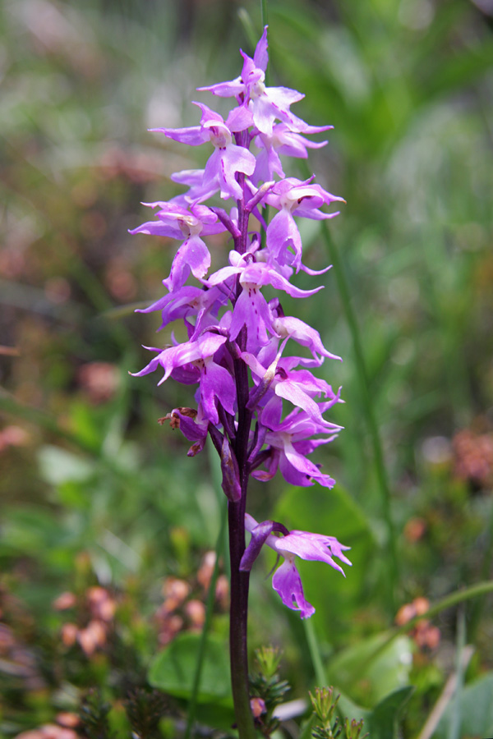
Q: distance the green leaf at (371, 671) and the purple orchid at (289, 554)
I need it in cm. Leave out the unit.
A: 6.8
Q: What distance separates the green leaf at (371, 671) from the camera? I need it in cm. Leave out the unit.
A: 21.5
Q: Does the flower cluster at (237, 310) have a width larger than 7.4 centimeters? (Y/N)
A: N.
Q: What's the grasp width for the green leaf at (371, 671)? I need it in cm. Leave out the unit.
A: 1.6
